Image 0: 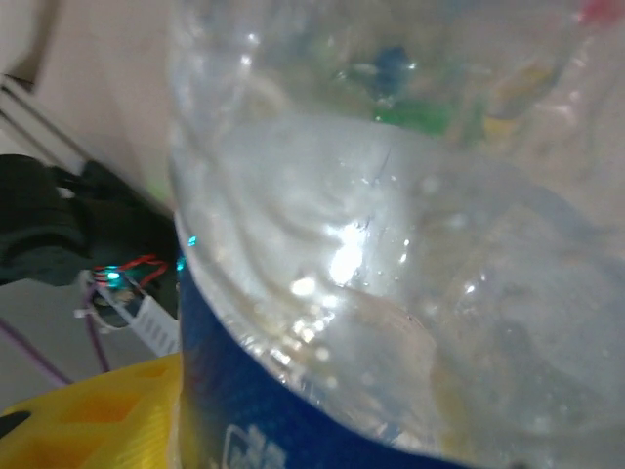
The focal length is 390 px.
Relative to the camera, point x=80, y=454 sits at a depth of 0.061 metres.
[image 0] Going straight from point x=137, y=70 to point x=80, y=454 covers 0.401 metres.
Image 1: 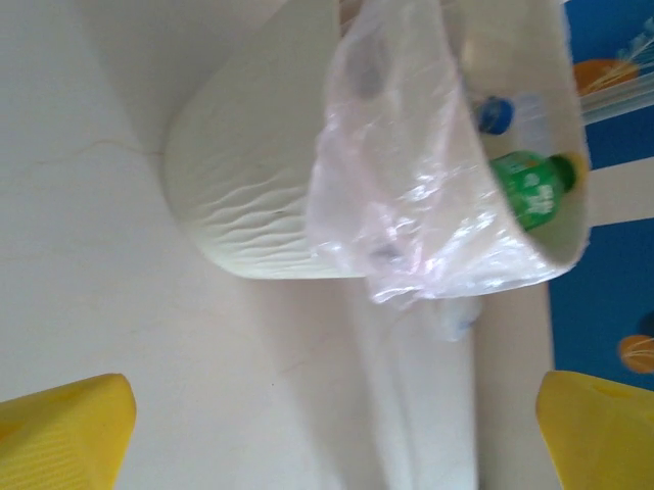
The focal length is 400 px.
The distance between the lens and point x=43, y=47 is 0.322 metres.
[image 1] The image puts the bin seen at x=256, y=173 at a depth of 0.276 metres.
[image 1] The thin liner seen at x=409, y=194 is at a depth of 0.186 metres.
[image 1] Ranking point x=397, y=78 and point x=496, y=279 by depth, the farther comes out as point x=496, y=279.
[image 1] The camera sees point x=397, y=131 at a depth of 0.176 metres.
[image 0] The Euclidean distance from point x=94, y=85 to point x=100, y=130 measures 0.051 metres.
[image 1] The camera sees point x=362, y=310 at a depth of 0.562 metres.
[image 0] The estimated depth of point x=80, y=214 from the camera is 0.299 metres.
